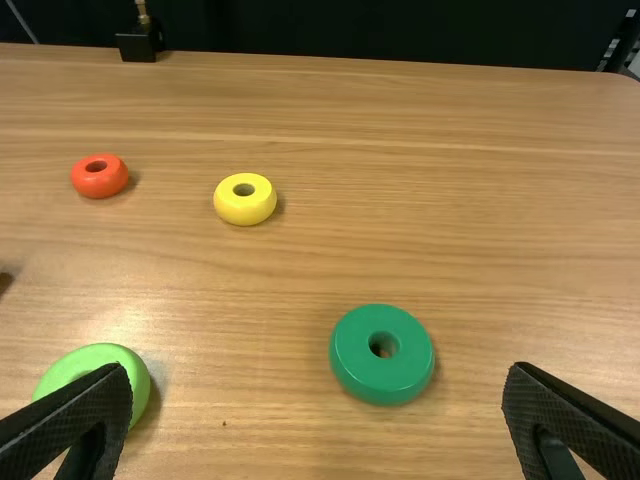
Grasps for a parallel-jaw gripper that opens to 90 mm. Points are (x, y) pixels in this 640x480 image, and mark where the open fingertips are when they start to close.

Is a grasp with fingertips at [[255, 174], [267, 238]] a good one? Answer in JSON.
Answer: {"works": true}

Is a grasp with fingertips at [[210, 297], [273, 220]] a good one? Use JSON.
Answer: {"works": false, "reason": "slips"}

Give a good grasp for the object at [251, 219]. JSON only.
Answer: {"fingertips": [[202, 209], [289, 201]]}

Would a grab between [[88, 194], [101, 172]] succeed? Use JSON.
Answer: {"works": false, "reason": "too_narrow"}

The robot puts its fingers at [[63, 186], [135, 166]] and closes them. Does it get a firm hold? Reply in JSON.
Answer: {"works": true}

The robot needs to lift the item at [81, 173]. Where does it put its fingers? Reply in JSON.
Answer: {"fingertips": [[62, 194], [142, 171]]}

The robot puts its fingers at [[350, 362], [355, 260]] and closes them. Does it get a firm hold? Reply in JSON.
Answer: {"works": false, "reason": "finger_hits_object"}

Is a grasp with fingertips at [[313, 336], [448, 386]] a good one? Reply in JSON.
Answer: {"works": true}

